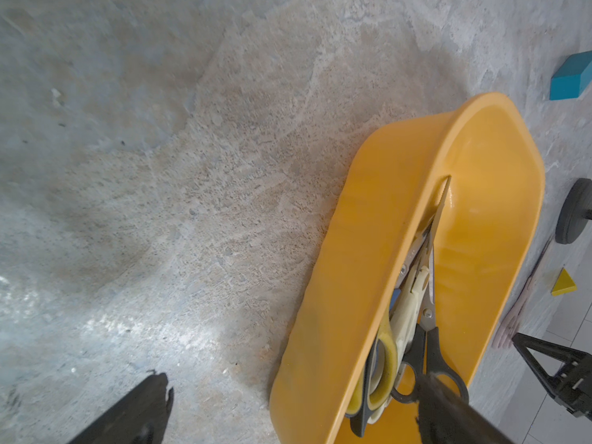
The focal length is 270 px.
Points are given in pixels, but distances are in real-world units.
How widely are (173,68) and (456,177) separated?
0.213 m

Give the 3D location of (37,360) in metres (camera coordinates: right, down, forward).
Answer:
(-0.104, 0.052, 0.104)

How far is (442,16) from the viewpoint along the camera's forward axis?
18.3 centimetres

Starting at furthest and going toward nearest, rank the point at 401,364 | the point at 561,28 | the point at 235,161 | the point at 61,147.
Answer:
the point at 561,28 > the point at 401,364 > the point at 235,161 > the point at 61,147

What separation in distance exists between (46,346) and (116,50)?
0.363 ft

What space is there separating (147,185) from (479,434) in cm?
13.1

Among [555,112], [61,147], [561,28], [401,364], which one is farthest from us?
[555,112]

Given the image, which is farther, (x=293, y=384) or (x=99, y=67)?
(x=293, y=384)

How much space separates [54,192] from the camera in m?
0.096

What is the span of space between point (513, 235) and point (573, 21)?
10.37 inches

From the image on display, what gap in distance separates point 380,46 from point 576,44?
1.063ft

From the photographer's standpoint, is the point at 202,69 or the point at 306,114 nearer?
the point at 202,69

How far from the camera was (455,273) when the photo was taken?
232 mm

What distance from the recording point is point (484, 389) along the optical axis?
1.541 feet

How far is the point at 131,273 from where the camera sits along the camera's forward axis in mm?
116

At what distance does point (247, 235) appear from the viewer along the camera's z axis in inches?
5.58

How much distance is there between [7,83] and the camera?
0.278 ft

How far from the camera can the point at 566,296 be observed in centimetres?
70.9

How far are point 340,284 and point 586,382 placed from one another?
1.484 feet

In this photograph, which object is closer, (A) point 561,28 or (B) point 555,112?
(A) point 561,28

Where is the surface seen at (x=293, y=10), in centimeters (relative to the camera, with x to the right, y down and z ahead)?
(-0.1, -9.3, 12.8)

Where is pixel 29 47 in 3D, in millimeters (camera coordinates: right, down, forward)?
(-84, -52, 86)

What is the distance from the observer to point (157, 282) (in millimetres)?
122
